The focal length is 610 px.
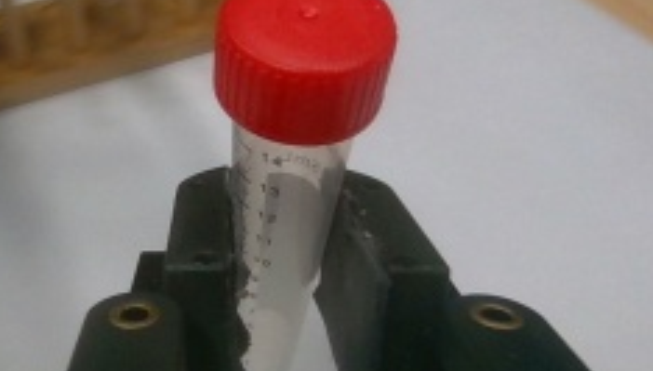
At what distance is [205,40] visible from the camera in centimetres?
32.7

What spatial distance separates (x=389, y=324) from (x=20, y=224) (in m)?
0.215

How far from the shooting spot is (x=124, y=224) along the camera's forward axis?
0.250m

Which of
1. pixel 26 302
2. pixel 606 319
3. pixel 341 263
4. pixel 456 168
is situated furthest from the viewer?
pixel 456 168

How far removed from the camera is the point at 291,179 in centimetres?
7.5

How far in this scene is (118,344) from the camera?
0.063 m

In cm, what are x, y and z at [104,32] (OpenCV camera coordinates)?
(-11.9, -8.3, 31.2)

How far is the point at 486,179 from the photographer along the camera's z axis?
297 mm

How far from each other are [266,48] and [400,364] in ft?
0.147

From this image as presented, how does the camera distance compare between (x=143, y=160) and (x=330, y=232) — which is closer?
(x=330, y=232)

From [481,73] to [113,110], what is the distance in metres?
0.199

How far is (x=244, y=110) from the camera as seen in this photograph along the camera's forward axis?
2.43 inches

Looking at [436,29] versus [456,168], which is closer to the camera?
[456,168]

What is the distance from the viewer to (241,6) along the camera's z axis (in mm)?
61

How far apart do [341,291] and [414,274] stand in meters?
0.017

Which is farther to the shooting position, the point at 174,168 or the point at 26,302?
the point at 174,168

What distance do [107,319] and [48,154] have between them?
0.231 metres

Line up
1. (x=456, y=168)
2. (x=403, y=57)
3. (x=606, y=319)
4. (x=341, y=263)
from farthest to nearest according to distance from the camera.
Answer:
(x=403, y=57)
(x=456, y=168)
(x=606, y=319)
(x=341, y=263)

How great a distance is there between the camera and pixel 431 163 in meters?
0.300

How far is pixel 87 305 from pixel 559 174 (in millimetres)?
221

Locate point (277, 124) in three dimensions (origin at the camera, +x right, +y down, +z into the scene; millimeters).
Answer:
(-5, -6, 62)

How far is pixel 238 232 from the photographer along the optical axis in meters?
0.086

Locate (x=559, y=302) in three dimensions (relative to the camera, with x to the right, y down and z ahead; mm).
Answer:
(90, 46, 257)
